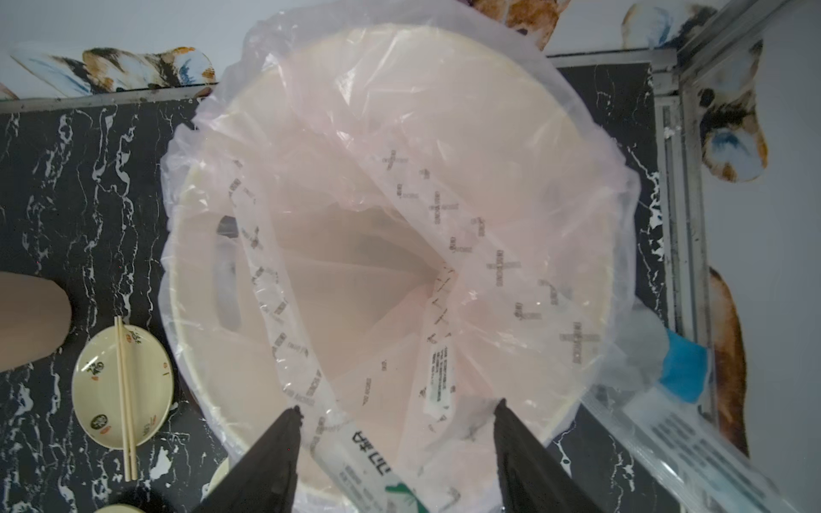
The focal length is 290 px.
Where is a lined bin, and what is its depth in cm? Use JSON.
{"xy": [590, 248], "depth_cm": 11.3}
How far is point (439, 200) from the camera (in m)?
0.142
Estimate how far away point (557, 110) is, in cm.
12.0
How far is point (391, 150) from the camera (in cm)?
15.3
